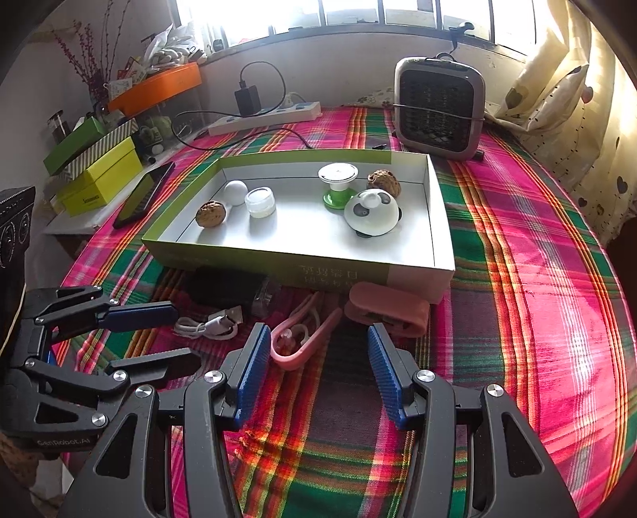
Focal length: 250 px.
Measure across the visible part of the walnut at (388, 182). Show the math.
Actual size: about 3.0 cm
Opposite edges: (368, 175), (401, 187)
Size in pixels = sqrt((401 - 368)^2 + (187 - 175)^2) = 35 px
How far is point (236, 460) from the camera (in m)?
0.097
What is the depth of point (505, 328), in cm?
12.3
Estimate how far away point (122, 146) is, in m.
0.366
